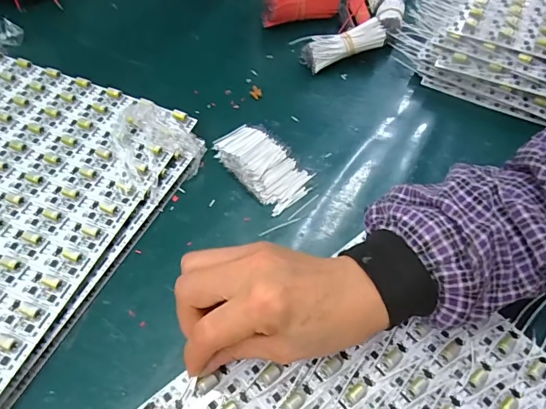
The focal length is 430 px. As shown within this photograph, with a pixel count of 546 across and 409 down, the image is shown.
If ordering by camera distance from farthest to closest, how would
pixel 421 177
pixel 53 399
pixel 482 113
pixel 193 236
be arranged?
pixel 482 113
pixel 421 177
pixel 193 236
pixel 53 399

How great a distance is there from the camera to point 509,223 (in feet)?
0.93

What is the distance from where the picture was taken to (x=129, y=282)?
1.047 ft

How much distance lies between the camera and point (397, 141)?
41.3 centimetres

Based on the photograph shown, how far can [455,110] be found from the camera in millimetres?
447

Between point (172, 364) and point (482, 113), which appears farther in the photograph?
point (482, 113)

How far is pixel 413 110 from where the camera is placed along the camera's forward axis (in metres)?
0.44

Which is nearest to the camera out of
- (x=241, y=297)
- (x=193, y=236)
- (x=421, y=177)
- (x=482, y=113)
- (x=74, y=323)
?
(x=241, y=297)

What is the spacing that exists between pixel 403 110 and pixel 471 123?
7.0 centimetres

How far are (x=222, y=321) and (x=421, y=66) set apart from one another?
364 mm

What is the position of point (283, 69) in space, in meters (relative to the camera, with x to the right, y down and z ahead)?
(0.012, -0.151, 0.476)

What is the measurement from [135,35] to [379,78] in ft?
0.94

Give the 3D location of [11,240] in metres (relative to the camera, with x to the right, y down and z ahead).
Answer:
(-0.193, 0.027, 0.311)

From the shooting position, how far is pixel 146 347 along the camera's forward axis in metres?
0.29

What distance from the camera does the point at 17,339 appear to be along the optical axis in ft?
0.88

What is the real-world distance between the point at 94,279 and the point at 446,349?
0.25 m

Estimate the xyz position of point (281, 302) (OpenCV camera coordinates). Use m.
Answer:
(0.005, 0.052, 0.226)

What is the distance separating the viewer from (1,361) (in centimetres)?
26.2

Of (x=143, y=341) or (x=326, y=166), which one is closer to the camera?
(x=143, y=341)

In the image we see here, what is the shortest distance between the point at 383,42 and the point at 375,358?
33.3 centimetres

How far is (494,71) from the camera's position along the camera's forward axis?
0.43 meters

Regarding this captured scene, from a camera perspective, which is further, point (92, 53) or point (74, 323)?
point (92, 53)

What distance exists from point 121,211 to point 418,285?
0.22 metres
